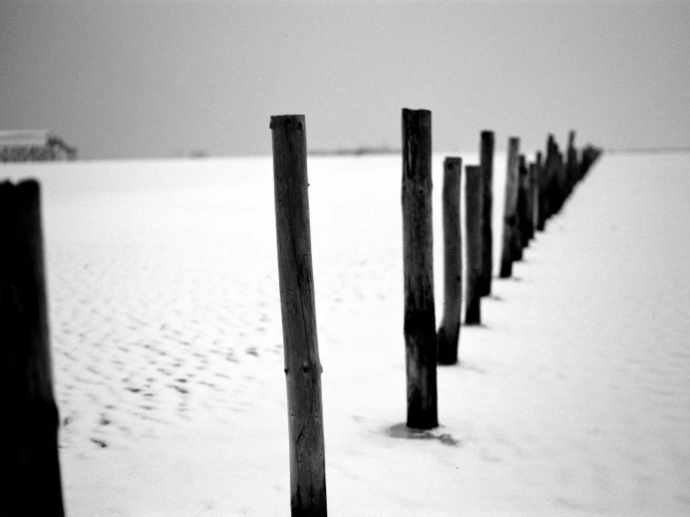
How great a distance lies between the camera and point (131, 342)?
582 centimetres

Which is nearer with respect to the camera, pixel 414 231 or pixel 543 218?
pixel 414 231

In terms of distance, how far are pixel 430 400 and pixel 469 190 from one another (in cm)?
311

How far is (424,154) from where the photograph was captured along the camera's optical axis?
3580 millimetres

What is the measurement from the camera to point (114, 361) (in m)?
5.29

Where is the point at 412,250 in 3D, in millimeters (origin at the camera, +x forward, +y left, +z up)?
(3599, -342, 41)

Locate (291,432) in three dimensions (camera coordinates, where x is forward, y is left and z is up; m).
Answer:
(2.75, 0.21, -0.68)

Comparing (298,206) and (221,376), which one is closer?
(298,206)

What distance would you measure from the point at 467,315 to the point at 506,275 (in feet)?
8.25

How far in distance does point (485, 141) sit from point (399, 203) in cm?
1009

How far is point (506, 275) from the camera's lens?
8549mm

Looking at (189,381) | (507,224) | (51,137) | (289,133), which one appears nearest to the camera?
(289,133)

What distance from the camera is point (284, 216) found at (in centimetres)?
269

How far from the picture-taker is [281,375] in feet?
16.2

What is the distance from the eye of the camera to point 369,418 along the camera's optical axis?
13.2 ft

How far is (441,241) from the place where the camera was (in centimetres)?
1126

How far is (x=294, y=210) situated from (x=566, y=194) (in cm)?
1642

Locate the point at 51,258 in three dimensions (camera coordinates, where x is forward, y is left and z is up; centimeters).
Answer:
(996, 414, 0)

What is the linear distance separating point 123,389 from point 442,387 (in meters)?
2.08

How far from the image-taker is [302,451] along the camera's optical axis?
276 centimetres

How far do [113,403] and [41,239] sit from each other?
298 cm

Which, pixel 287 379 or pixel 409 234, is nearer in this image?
pixel 287 379

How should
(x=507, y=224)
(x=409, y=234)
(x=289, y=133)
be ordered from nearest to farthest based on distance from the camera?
(x=289, y=133), (x=409, y=234), (x=507, y=224)
